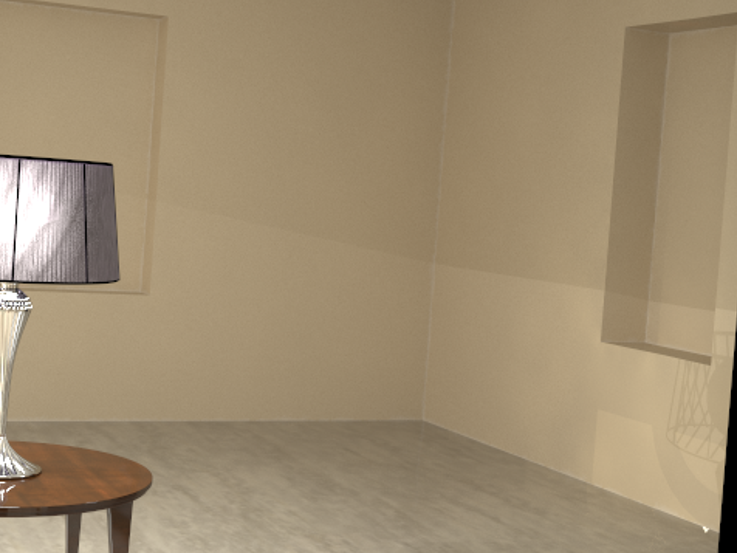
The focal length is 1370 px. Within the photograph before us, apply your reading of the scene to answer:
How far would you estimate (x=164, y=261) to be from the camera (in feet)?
21.5

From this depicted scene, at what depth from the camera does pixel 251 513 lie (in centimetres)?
490

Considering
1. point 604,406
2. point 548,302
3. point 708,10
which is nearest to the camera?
point 708,10

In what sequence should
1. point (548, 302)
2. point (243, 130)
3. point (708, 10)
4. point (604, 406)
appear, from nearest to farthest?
point (708, 10), point (604, 406), point (548, 302), point (243, 130)

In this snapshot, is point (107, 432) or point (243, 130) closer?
point (107, 432)

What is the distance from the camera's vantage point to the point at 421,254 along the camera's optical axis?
718 cm

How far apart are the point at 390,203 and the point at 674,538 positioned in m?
2.61

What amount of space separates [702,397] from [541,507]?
0.75 m

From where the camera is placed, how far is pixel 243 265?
6745mm

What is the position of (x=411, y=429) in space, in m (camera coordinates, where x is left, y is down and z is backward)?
(-0.21, 0.77, -6.94)

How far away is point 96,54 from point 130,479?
12.8 ft

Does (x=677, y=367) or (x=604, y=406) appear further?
(x=604, y=406)

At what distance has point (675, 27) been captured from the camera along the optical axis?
18.7 ft

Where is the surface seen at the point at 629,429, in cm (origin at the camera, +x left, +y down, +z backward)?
(-107, 63, -570)

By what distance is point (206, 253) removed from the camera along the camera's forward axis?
6655 millimetres

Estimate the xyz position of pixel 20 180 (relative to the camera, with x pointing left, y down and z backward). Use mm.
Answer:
(699, -193, -2721)

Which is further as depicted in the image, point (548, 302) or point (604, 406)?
point (548, 302)

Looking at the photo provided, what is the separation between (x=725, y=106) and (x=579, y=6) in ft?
2.91

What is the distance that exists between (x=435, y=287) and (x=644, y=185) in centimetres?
158

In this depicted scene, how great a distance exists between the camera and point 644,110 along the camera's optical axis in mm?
5901

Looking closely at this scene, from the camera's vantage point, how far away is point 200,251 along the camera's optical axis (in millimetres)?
6640

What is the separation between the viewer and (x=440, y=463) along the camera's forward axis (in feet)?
20.0

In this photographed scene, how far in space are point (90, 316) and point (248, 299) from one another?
2.63ft
